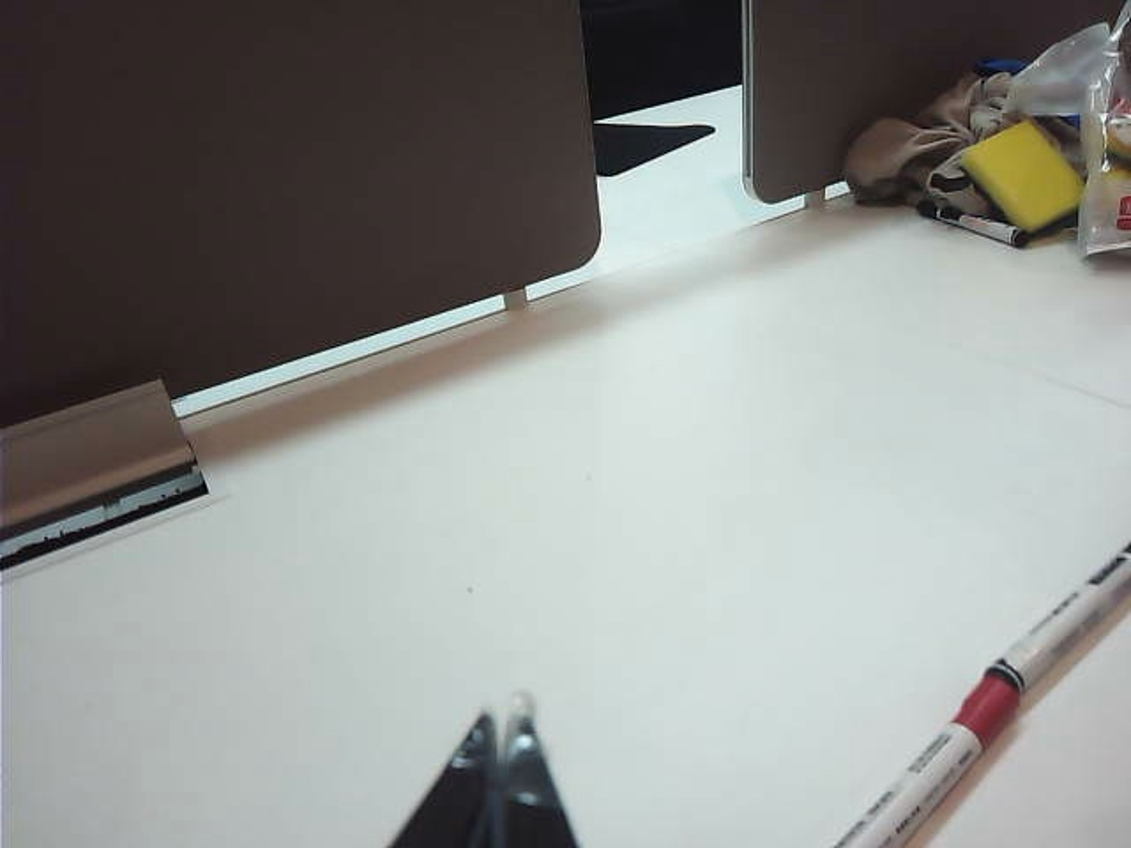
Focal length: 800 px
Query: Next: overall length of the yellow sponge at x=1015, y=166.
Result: 0.10 metres.
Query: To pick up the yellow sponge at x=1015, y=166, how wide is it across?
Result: 0.07 metres.
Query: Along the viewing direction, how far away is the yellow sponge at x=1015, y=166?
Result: 0.78 metres.
